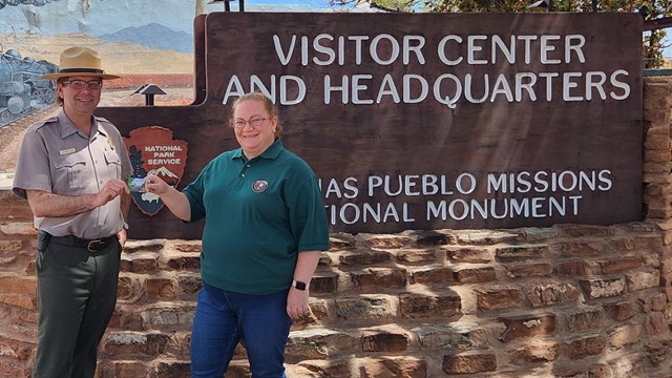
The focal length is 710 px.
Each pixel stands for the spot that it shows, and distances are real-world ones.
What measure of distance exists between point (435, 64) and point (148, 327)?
7.98ft

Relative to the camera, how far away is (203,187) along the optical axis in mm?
3062

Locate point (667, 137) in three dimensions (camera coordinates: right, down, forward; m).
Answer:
(2.26, -0.35, 4.86)

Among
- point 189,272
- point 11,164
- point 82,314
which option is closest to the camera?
point 82,314

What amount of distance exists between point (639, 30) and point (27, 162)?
4.01 meters

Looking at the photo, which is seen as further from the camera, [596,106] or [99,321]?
[596,106]

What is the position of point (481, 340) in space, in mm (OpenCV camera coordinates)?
(821, 857, 4020)

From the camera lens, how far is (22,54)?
1795 centimetres

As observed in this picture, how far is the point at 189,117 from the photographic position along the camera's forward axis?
14.8 feet

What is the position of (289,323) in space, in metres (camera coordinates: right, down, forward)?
(-0.19, 0.54, 2.84)

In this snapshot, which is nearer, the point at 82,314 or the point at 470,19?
the point at 82,314

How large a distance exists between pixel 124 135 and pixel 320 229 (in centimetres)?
214

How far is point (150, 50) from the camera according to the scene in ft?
61.0

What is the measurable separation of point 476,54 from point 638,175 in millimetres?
1417

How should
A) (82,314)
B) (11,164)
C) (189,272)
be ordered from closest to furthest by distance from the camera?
(82,314), (189,272), (11,164)

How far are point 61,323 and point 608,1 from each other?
8202 mm

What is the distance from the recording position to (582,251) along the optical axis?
181 inches

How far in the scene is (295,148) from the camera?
4605 mm

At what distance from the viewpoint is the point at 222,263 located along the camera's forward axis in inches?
109

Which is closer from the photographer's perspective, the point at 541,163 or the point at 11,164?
the point at 541,163

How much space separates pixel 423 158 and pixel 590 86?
1258 millimetres

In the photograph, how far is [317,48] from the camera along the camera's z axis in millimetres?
4578

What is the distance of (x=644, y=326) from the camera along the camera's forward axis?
459cm
